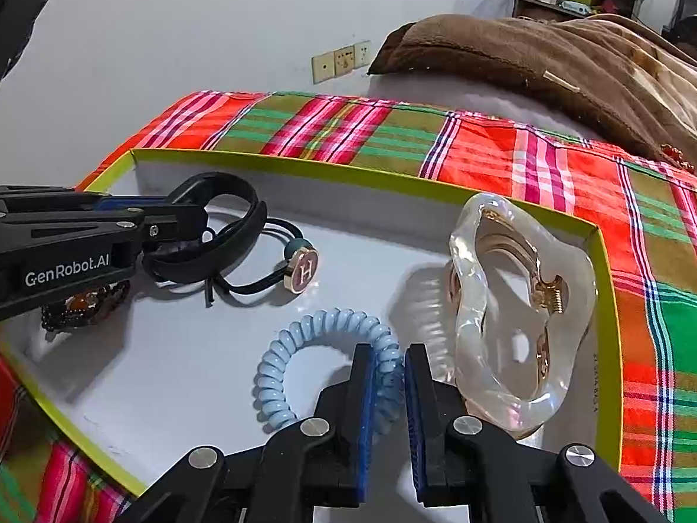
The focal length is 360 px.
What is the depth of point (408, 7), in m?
1.11
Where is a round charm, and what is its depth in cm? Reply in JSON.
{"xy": [302, 267], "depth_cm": 14.8}
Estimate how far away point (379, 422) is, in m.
0.12
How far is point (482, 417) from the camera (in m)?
0.09
